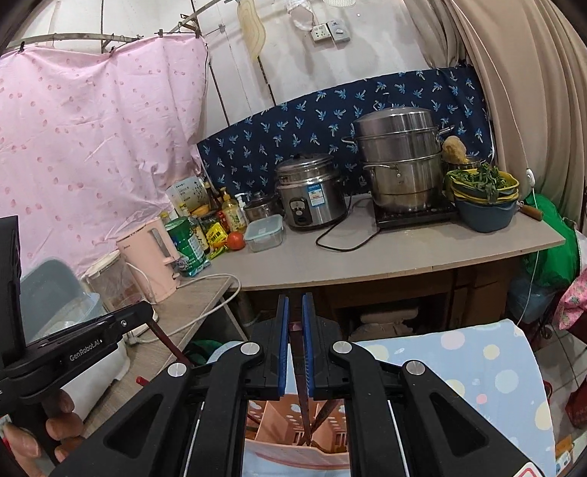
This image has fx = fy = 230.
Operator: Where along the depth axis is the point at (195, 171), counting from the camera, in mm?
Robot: 1194 mm.
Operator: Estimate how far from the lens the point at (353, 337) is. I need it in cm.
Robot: 103.9 cm.
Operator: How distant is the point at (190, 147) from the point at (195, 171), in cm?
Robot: 14.8 cm.
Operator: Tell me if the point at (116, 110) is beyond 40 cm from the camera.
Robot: Yes.
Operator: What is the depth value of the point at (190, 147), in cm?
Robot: 109.8 cm.
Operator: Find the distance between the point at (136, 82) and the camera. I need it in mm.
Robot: 718 mm.
